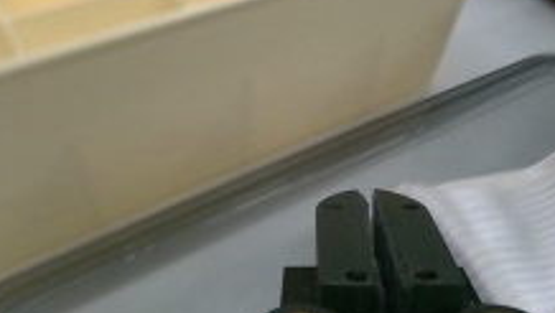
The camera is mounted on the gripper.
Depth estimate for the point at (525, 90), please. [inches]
10.2

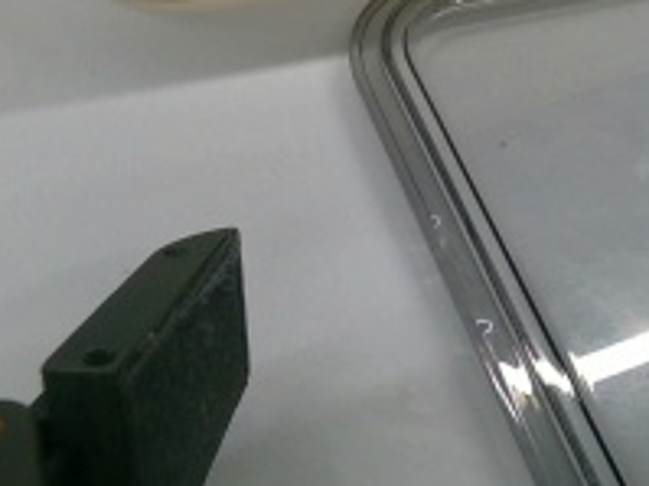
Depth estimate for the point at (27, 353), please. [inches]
4.9

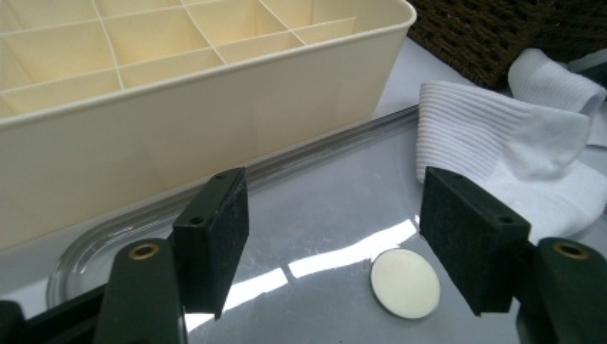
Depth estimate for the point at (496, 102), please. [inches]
7.3

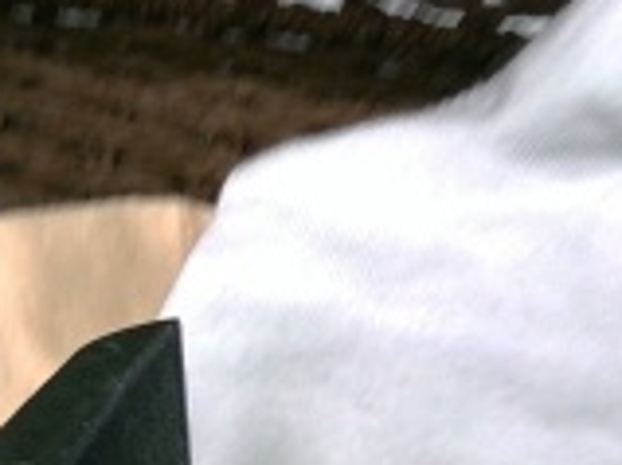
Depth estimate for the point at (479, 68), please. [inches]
7.2

